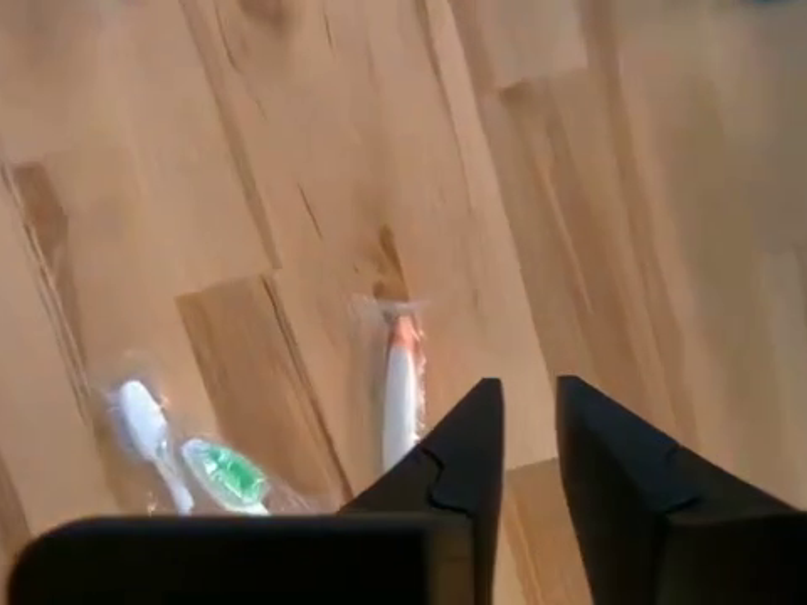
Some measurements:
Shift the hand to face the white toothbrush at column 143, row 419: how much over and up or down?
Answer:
The end effector points straight at the white toothbrush at column 143, row 419 after shifting 14.4cm left and 6.1cm down.
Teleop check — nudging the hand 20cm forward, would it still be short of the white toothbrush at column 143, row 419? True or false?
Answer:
false
